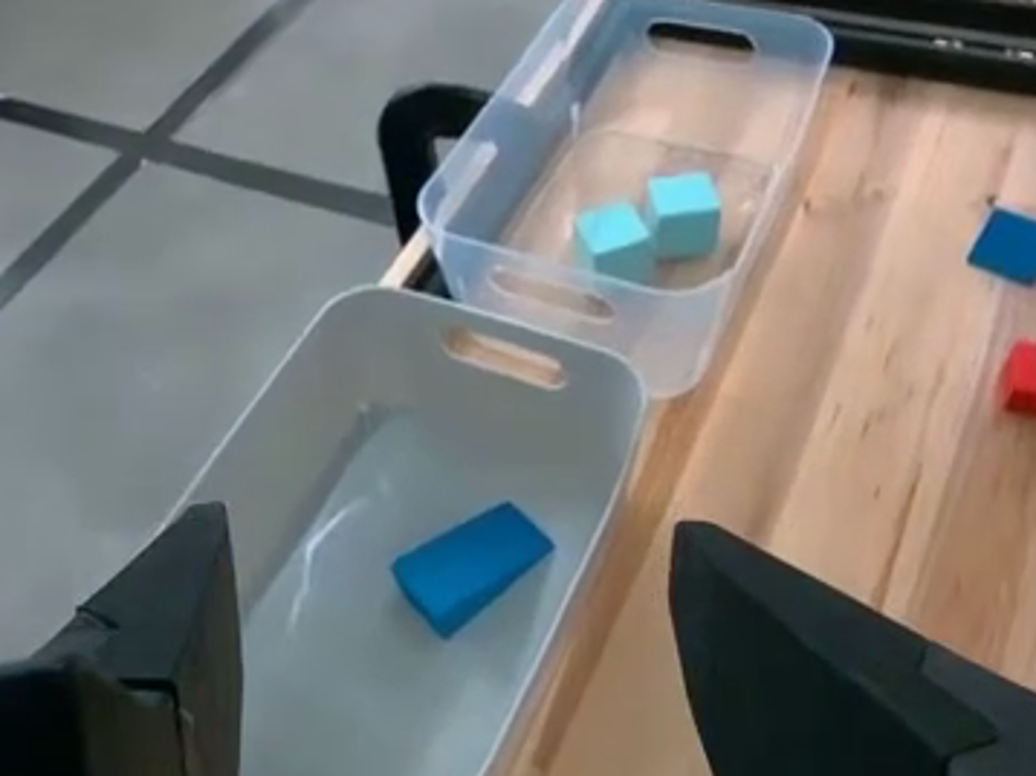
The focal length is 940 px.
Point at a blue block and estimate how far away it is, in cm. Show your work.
Location: (473, 566)
Opposite edges: (446, 531), (500, 595)
Size in the image = √((500 − 446)² + (595 − 531)²) = 84 px
Physical size ≈ 3.3 cm
Depth = focal length × physical size / size in the image = 940 × 3.3 / 84 = 36.9 cm
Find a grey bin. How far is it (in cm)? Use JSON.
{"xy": [296, 482], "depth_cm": 39.6}
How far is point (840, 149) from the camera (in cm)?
50.7
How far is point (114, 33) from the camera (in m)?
2.350
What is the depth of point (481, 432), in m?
0.415
